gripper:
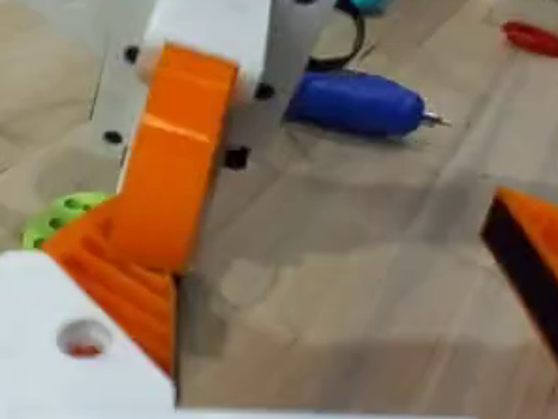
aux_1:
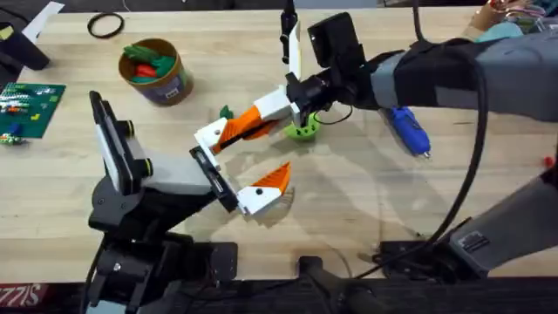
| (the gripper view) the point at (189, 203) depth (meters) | 0.12 |
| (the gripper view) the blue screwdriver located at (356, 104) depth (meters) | 0.53 |
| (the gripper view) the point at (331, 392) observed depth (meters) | 0.36 |
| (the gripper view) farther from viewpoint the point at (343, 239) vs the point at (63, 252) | point at (343, 239) |
